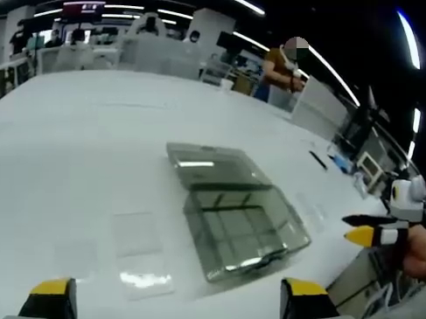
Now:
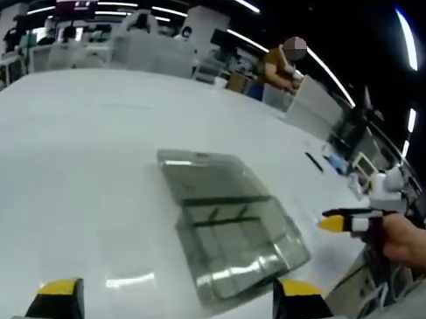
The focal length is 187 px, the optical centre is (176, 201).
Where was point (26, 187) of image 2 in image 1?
[42, 175]
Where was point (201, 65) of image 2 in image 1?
[208, 67]
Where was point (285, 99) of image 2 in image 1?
[291, 100]
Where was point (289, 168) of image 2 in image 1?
[292, 164]
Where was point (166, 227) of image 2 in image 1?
[175, 212]
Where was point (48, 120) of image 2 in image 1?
[62, 116]
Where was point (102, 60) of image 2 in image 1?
[110, 62]
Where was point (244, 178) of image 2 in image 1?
[248, 170]
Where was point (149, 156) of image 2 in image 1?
[158, 151]
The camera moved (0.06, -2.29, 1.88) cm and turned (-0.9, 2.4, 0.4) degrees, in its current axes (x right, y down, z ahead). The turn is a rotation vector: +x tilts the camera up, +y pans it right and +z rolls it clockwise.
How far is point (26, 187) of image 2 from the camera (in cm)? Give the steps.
In image 1: (42, 175)
Lens distortion: too large to triangulate
Depth by eye ≈ 21.1 cm
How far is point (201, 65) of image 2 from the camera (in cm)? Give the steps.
In image 1: (208, 67)
Lens distortion: too large to triangulate
Depth by eye ≈ 232.4 cm
